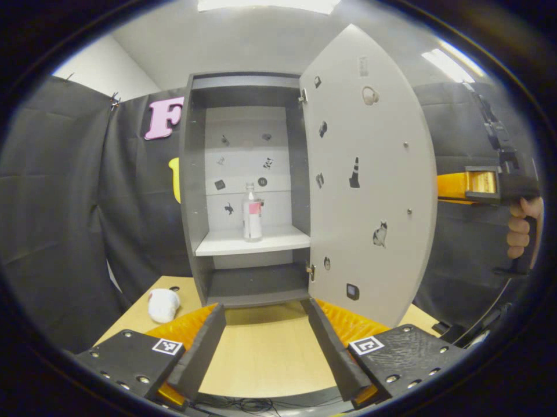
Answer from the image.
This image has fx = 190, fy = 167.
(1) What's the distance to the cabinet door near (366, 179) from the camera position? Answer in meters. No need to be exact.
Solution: Around 0.29m.
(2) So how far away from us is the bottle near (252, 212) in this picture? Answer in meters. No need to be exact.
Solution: Around 0.58m.
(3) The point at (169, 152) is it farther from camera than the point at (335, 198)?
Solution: Yes.
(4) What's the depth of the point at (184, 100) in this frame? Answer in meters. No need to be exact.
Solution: Around 0.42m.
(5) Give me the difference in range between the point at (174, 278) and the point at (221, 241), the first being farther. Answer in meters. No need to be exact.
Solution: Around 0.29m.
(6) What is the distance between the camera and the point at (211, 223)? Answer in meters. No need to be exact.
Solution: Around 0.78m.
